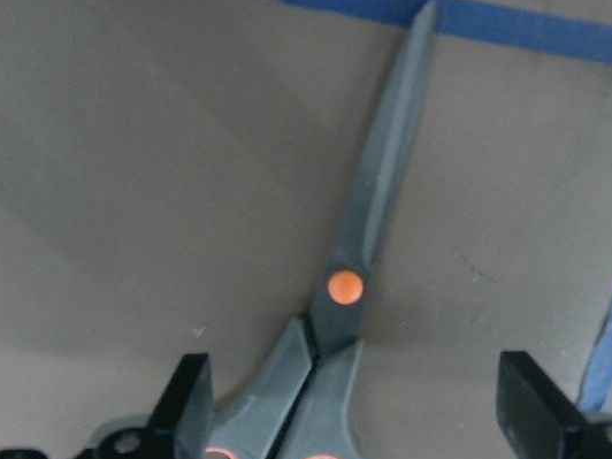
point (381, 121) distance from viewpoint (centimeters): 15.5
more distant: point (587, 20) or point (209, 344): point (209, 344)
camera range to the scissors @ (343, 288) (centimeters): 16.6
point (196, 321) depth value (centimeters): 17.1
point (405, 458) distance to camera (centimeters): 18.6
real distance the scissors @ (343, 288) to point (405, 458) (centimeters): 6.9
